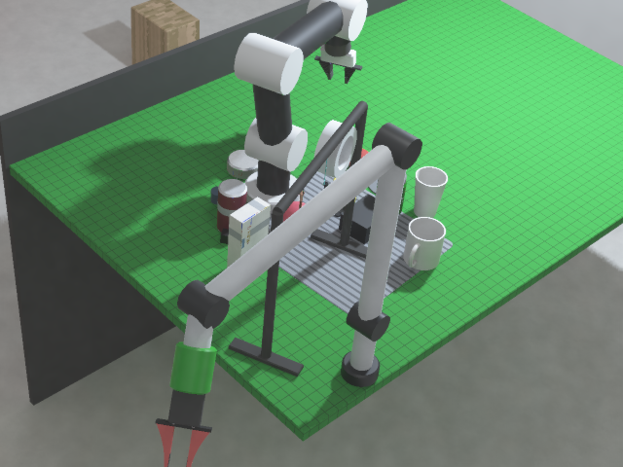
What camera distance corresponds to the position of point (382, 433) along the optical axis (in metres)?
3.354

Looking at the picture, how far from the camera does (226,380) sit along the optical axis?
345.9 cm

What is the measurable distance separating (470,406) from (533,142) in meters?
0.903

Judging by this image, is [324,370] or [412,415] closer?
[324,370]

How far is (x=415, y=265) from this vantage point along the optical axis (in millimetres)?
2581

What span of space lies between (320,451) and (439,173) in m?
1.010

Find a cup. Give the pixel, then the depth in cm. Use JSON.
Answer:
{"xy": [428, 191], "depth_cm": 266.1}

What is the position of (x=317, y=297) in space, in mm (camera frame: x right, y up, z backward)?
(14, -141, -2491)

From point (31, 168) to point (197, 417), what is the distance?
3.607 feet

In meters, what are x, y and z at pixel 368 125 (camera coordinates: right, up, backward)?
(0.152, 0.290, -3.009)

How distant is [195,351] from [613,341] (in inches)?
87.56

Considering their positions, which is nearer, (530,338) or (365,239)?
(365,239)

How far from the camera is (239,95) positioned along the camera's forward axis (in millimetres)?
3063

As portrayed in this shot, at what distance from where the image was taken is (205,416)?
3.345 m

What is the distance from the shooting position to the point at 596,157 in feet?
9.793

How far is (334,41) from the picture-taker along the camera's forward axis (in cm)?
272.6

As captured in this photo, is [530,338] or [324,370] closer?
[324,370]

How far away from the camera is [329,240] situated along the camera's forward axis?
2.619 meters

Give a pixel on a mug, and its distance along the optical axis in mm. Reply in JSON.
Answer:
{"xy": [423, 243], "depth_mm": 2534}
